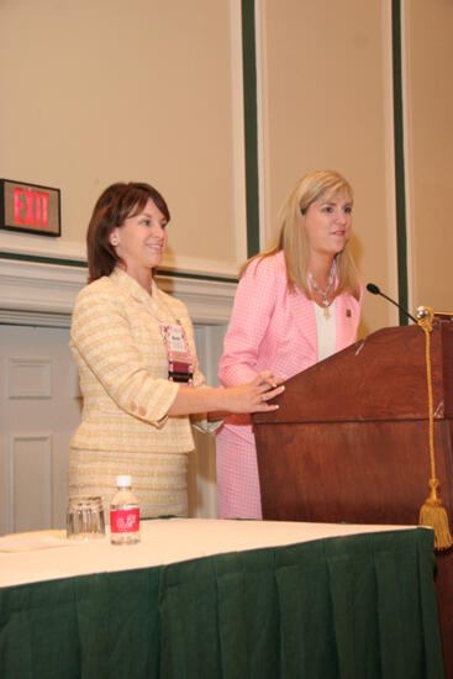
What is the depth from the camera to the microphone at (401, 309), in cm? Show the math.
Edge pixels: (366, 284), (418, 321)
True span parallel to the image plane: about 15.7 cm
Span in the image = sqrt((418 - 366)^2 + (321 - 284)^2) = 64 px
Focal length: about 960 px
Depth = focal length * true span / span in the image = 960 * 15.7 / 64 = 235.5 cm
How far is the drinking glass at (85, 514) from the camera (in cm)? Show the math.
Edge pixels: (86, 496), (86, 537)
True span parallel to the image plane: about 8.4 cm
Span in the image = 537 - 496 = 41 px
Depth = focal length * true span / span in the image = 960 * 8.4 / 41 = 196.7 cm
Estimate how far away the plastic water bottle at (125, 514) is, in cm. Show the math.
Edge pixels: (125, 475), (124, 544)
True span parallel to the image plane: about 13.6 cm
Span in the image = sqrt((125 - 124)^2 + (544 - 475)^2) = 69 px
Depth = focal length * true span / span in the image = 960 * 13.6 / 69 = 189.2 cm
